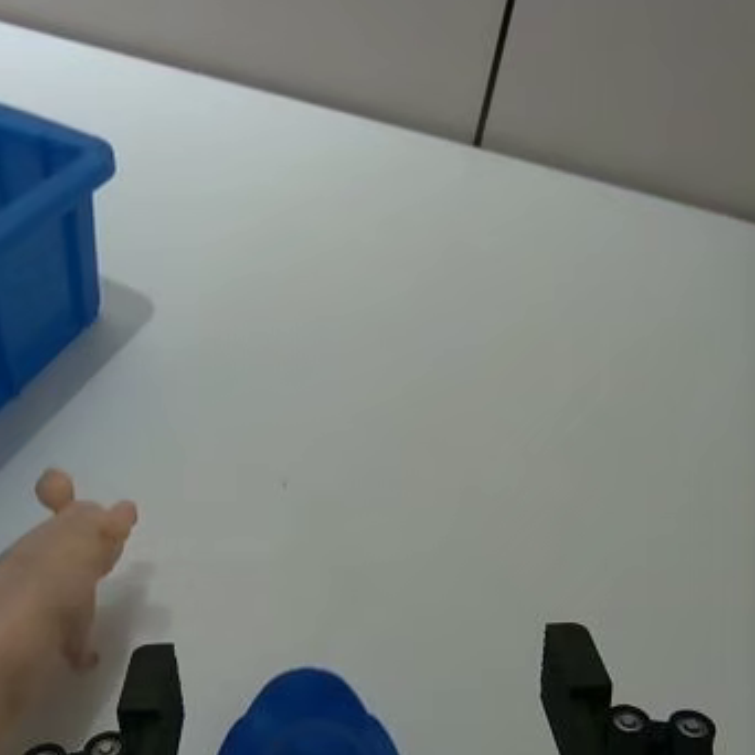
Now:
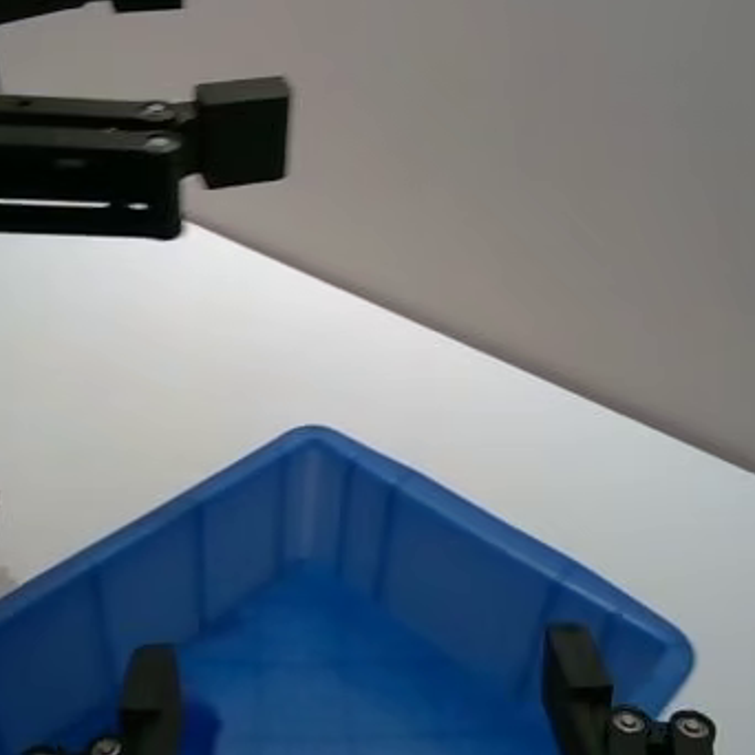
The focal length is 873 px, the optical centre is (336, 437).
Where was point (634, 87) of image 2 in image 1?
out of view
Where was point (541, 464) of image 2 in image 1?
[68, 107]
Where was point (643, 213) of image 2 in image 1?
out of view
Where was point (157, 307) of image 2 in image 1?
out of view
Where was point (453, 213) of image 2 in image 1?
out of view
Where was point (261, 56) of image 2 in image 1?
out of view
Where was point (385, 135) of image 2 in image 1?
out of view
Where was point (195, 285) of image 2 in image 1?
out of view
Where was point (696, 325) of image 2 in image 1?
out of view
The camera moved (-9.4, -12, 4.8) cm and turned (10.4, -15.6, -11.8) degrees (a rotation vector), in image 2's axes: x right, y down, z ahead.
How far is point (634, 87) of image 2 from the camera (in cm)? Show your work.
Same point in image 1: out of view, so can't triangulate
Depth ≈ 45.2 cm
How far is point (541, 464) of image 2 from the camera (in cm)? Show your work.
Same point in image 1: (68, 107)
Lens distortion: small
Without the rotation = (68, 107) rotated by (-10.4, 15.6, 11.8) degrees = (370, 266)
Parallax in y = 266 - 464 = -198 px
Pixels from centre = 266 - 437 = -171 px
Depth = (focal length * move down - pixels from centre * move ahead) / parallax = (873 * (-12) - (-171) * 4.8) / (-198) = (-10476 - (-820.8)) / (-198) = -9655.2 / (-198) = 48.8 cm
